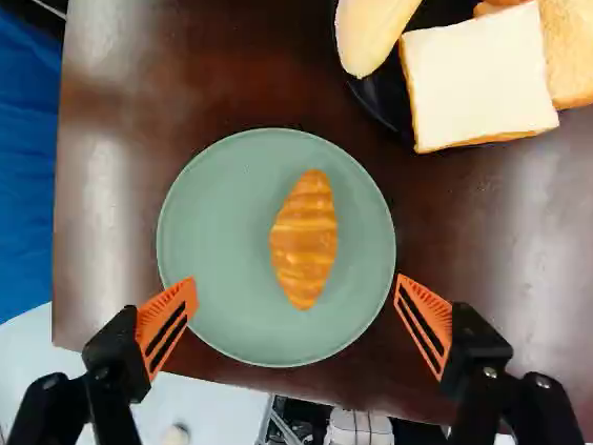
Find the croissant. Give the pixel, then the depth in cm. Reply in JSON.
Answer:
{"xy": [304, 240], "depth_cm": 23.5}

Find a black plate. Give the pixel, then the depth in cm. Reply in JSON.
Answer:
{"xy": [373, 98], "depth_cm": 25.7}

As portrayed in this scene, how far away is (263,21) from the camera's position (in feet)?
0.878

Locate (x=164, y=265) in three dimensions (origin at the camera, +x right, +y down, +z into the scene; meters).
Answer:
(-0.149, 0.049, 0.280)

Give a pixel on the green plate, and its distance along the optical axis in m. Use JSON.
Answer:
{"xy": [201, 216], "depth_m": 0.283}

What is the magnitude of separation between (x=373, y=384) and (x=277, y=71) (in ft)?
1.209

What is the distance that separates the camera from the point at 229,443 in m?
1.109

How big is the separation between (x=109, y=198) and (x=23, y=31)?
69.6 cm

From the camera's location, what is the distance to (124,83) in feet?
0.933

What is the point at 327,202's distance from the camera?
245 mm

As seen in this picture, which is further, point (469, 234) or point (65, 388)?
point (469, 234)

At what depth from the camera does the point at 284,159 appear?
0.269m

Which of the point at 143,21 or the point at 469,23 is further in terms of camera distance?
the point at 143,21

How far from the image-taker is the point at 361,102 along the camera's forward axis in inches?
9.88

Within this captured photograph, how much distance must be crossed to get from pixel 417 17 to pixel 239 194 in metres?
0.257

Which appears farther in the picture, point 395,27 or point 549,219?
point 549,219

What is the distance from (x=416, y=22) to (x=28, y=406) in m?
0.387

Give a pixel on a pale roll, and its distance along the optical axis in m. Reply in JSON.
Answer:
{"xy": [381, 11], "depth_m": 0.205}

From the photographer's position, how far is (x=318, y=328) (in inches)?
10.98

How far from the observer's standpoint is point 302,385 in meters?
0.296

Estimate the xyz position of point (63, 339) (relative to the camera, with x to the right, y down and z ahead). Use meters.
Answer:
(-0.308, 0.155, 0.319)
